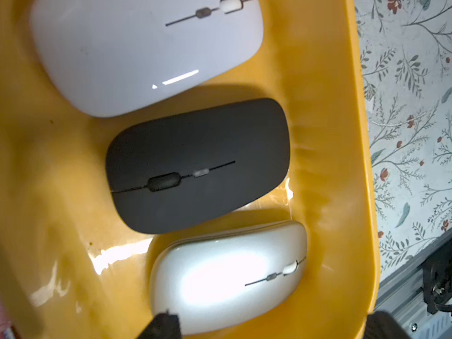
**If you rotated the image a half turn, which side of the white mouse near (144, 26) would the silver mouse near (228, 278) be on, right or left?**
left

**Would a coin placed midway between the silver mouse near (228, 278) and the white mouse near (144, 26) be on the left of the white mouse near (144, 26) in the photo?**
no

